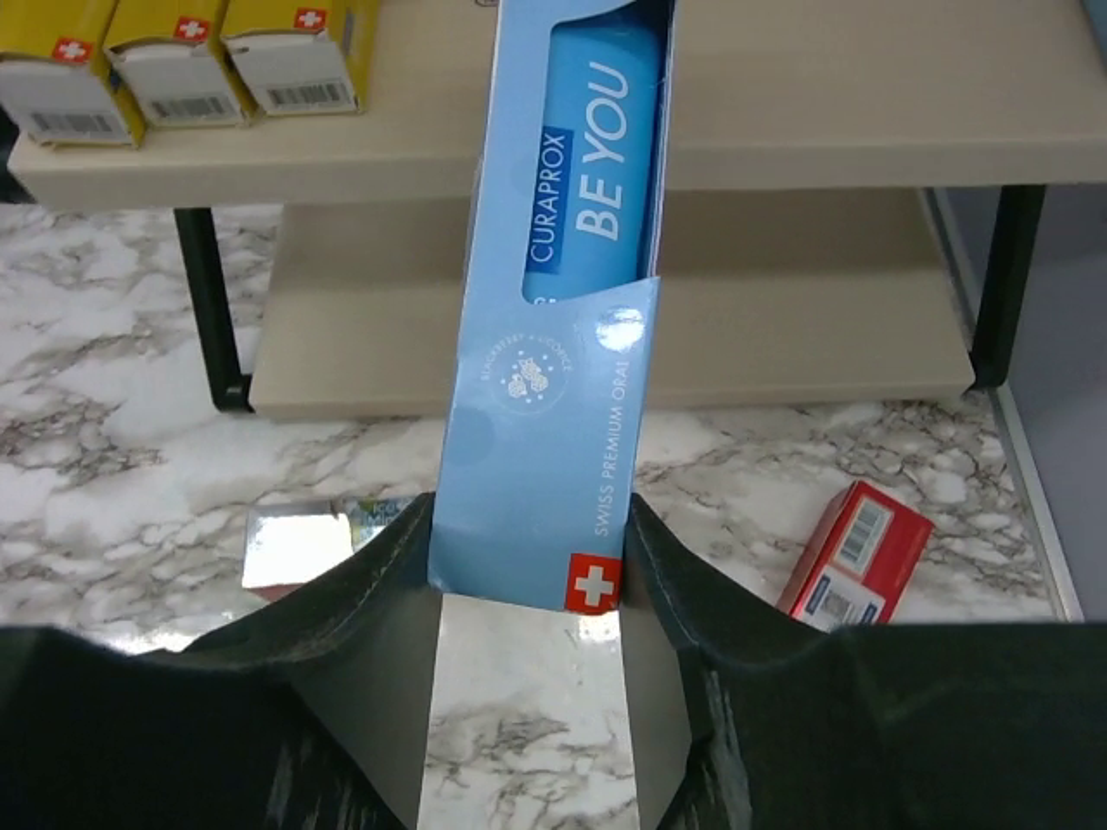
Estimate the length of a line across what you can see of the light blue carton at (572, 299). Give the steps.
Real size ≈ 3.5 cm
Endpoints: (465, 286), (653, 310)
Apparent size = √((653 − 465)² + (310 − 286)²) = 190 px
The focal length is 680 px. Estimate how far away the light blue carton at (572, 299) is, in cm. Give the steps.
Distance = focal length × real size ÷ apparent size = 680 × 3.5 ÷ 190 = 12.5 cm
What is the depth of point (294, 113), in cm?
24.5
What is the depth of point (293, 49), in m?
0.223
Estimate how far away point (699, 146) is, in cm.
24.4
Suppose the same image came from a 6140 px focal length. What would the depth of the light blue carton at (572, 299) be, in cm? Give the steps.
Distance = focal length × real size ÷ apparent size = 6140 × 3.5 ÷ 190 = 113.1 cm
